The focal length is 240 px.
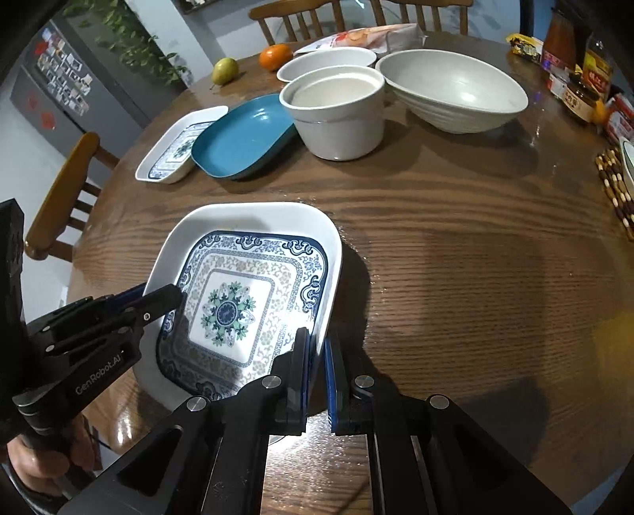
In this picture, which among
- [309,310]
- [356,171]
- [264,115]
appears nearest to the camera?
[309,310]

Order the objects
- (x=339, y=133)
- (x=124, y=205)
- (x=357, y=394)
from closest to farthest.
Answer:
(x=357, y=394) < (x=339, y=133) < (x=124, y=205)

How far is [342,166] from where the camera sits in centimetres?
19.2

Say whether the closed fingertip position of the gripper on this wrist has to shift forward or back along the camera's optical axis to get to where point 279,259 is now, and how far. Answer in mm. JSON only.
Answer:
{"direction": "forward", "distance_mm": 27}

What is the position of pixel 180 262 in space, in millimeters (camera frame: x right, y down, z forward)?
(-111, -7, 180)

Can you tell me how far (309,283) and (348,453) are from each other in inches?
4.23

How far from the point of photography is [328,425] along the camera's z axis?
0.124 meters

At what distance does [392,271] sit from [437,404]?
0.314ft

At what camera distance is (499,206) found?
5.58 inches

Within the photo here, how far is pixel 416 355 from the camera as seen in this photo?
0.126 m

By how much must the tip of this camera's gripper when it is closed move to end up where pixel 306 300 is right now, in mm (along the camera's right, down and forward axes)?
(-6, -19, 10)

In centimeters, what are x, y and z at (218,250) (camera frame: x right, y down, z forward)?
(-7.3, -1.5, 17.4)

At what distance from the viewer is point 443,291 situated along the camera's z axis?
5.32 inches

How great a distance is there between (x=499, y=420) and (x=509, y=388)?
0.84 inches

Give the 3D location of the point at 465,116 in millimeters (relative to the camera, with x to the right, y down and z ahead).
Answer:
(107, -110, 123)

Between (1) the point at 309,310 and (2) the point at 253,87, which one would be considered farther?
(2) the point at 253,87

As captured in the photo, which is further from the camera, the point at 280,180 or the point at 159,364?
the point at 280,180

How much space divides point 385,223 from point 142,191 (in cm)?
34.7

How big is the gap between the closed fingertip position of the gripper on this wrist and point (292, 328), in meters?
0.016

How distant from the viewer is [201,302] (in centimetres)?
16.0

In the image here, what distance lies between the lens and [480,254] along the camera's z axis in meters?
0.135

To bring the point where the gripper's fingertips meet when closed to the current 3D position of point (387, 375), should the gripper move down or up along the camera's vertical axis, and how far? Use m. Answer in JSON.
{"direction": "down", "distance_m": 0.024}

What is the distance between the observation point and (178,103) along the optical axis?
1.429 feet

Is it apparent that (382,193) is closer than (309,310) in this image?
No

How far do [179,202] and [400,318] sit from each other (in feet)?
0.835

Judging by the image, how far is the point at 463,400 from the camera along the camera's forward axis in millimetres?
108

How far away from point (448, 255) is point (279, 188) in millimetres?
145
